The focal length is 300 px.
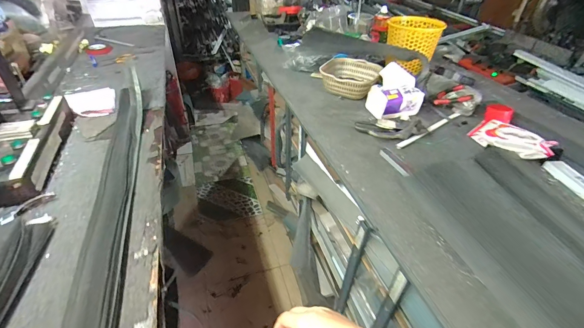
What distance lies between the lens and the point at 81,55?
1682mm

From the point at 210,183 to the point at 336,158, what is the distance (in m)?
1.838

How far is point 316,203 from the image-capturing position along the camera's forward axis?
1212 mm

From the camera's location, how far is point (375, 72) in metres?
1.139

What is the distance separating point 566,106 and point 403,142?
1667 mm

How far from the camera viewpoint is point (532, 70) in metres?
2.144

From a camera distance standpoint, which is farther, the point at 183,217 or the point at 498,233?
the point at 183,217

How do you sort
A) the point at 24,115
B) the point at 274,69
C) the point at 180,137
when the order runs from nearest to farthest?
the point at 24,115, the point at 274,69, the point at 180,137

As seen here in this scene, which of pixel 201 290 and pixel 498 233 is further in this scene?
pixel 201 290

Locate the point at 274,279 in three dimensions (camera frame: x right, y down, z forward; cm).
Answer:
(-10.2, 66.2, 171.2)

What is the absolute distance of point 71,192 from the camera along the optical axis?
802 mm

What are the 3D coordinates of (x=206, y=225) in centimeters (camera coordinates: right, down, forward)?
(-58.0, 41.6, 203.7)

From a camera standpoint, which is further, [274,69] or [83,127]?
[274,69]

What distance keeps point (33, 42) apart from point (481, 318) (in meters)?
2.052

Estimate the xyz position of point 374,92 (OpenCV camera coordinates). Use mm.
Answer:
(267, -229, 967)

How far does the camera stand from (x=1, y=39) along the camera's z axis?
1196 millimetres

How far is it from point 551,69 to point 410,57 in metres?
1.614

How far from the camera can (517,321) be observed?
17.36 inches

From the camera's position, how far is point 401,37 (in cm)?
122.1

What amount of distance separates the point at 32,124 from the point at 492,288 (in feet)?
4.032

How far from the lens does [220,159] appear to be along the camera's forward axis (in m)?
2.787

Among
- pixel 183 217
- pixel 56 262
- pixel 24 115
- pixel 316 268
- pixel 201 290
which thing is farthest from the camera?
pixel 183 217

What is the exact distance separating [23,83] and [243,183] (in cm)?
152.6
